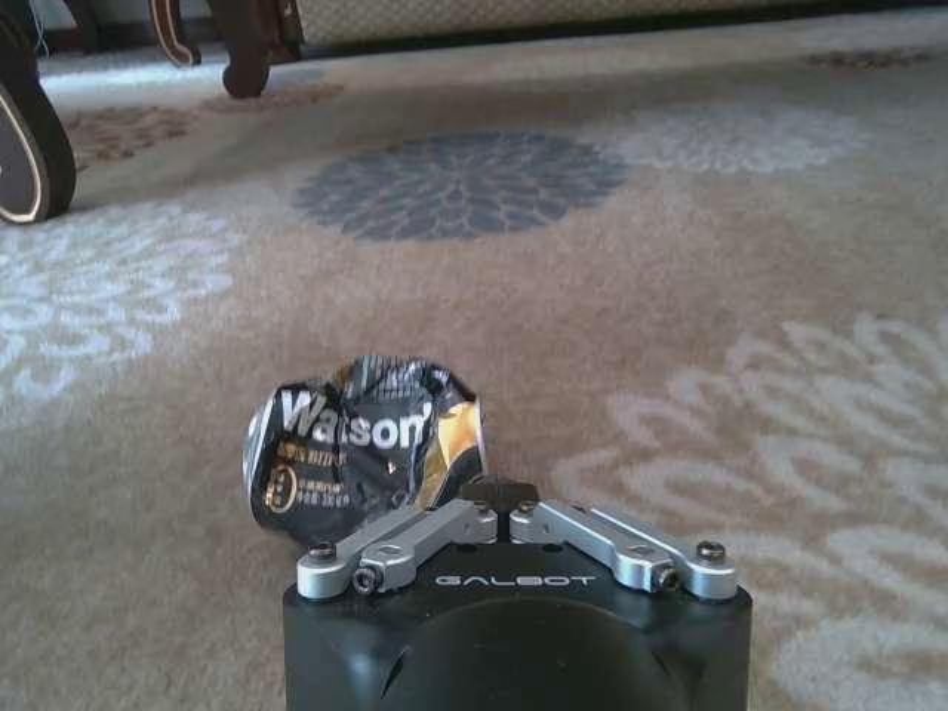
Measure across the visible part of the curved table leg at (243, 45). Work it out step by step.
Real span ≈ 8.0 cm
Edge pixels: (226, 49), (265, 41)
Span in the image = √((265 − 226)² + (49 − 41)²) = 40 px
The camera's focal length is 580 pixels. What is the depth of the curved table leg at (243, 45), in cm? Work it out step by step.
Distance from the camera = focal length × real span / span in the image = 580 × 8.0 / 40 = 116.0 cm
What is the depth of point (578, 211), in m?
0.54
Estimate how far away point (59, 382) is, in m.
0.38
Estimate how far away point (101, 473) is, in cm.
30.2
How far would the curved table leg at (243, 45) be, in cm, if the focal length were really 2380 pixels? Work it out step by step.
Distance from the camera = focal length × real span / span in the image = 2380 × 8.0 / 40 = 476.0 cm
